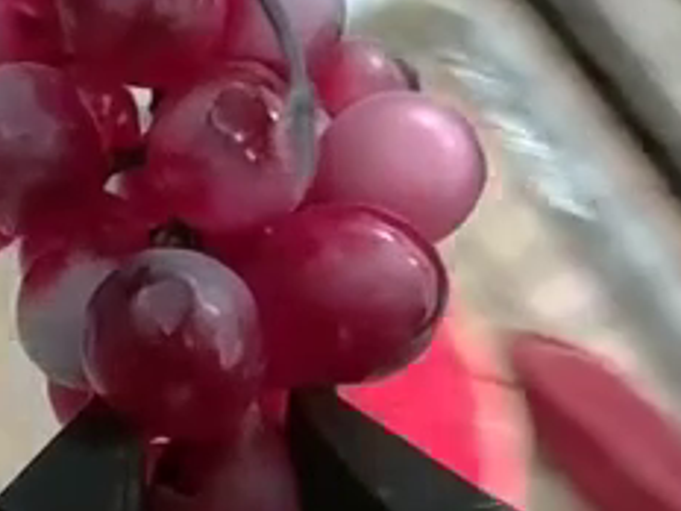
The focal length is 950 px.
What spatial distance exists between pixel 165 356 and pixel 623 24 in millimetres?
402

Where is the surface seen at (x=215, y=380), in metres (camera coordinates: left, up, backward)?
(0.012, -0.012, -0.093)

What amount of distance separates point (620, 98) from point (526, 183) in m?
0.063

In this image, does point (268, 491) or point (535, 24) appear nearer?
point (268, 491)

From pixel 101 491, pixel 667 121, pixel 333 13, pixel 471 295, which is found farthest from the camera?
pixel 667 121

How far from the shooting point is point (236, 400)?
96 mm

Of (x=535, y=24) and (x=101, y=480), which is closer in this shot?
(x=101, y=480)

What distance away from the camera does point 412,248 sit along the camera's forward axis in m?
0.111

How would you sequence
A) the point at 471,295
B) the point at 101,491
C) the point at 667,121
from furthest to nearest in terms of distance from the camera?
the point at 667,121 > the point at 471,295 > the point at 101,491

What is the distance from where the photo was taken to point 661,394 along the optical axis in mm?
398

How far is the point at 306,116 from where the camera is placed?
112 mm

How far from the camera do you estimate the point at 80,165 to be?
0.112m

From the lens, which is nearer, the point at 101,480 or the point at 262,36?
the point at 101,480

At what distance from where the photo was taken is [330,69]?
0.413ft

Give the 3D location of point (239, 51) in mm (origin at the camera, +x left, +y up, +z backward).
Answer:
(13, 25, -116)

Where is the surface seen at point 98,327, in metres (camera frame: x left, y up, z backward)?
(0.025, -0.007, -0.095)

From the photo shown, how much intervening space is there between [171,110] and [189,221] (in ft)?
0.043

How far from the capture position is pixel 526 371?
1.176ft

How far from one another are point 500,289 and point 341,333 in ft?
0.956

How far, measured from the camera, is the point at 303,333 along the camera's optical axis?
0.106 metres

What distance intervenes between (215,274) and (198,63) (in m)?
0.030

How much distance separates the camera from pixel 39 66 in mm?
114

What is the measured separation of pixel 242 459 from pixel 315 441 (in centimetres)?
1.1
